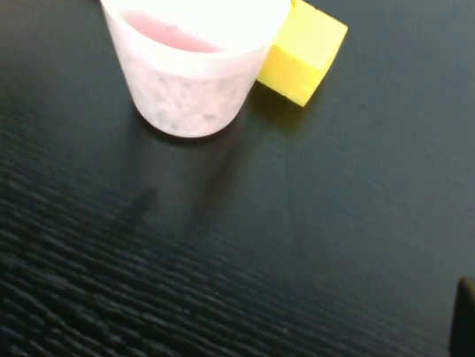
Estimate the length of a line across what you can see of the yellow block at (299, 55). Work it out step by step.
Real size ≈ 5.3 cm
Endpoints: (280, 94), (321, 12)
Size in pixels = sqrt((321 - 280)^2 + (94 - 12)^2) = 92 px
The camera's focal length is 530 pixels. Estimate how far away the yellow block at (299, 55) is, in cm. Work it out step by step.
Distance = focal length * real size / size in pixels = 530 * 5.3 / 92 = 30.5 cm
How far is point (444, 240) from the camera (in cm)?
30.5
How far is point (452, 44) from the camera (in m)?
0.369
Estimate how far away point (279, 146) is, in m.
0.307
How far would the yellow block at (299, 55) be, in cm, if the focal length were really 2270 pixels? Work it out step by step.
Distance = focal length * real size / size in pixels = 2270 * 5.3 / 92 = 130.8 cm
